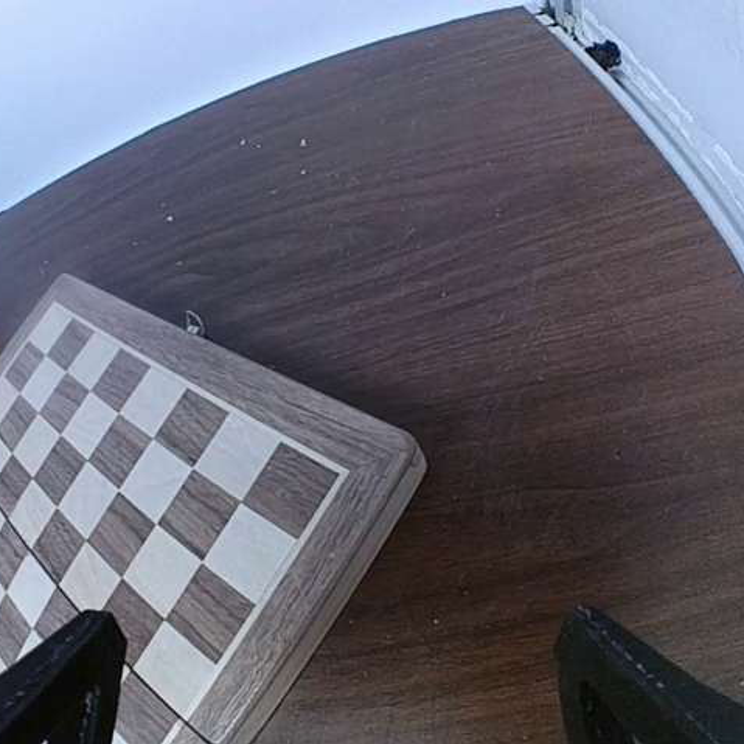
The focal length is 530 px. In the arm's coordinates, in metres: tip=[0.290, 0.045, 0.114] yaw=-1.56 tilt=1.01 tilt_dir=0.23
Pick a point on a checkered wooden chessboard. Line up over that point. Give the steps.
Checkered wooden chessboard: pixel (101, 482)
Where the gripper would land: (434, 654)
Offset right in the picture ≈ -0.149 m
Offset up in the picture ≈ 0.078 m
Picture right, in the arm's axes = (cos(yaw), sin(yaw)) = (cos(-1.56), sin(-1.56)) = (0.011, -1.000)
Picture up, in the arm's axes = (-sin(yaw), cos(yaw)) = (1.000, 0.011)
Move = offset right × picture right + offset up × picture up = -0.149 × (0.011, -1.000) + 0.078 × (1.000, 0.011) = (0.076, 0.150) m
Target = tip + move = (0.290, 0.045) + (0.076, 0.150) = (0.366, 0.195) m
Length of the move = √(0.076² + 0.150²) = 0.168 m
Lined up before moving (within 0.02 m)? 0.168 ≥ 0.02, so no
